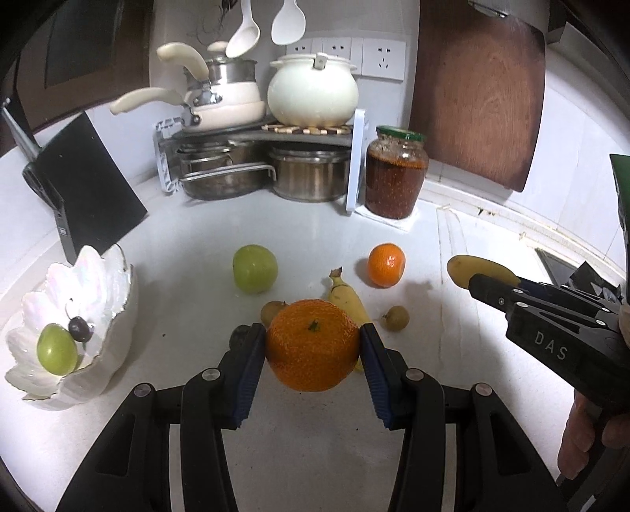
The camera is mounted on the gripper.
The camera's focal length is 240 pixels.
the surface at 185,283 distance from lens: 0.253m.
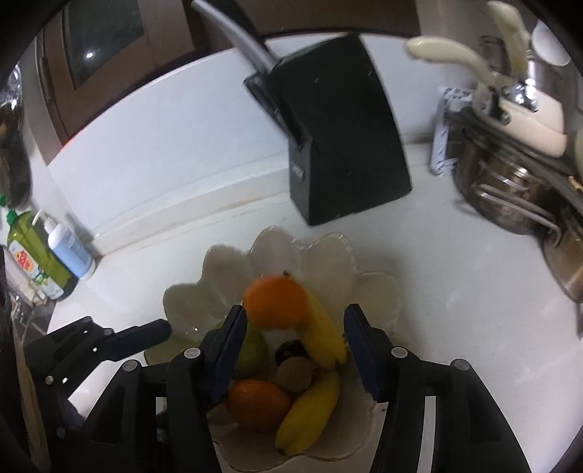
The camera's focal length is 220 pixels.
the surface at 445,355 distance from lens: 0.153m.
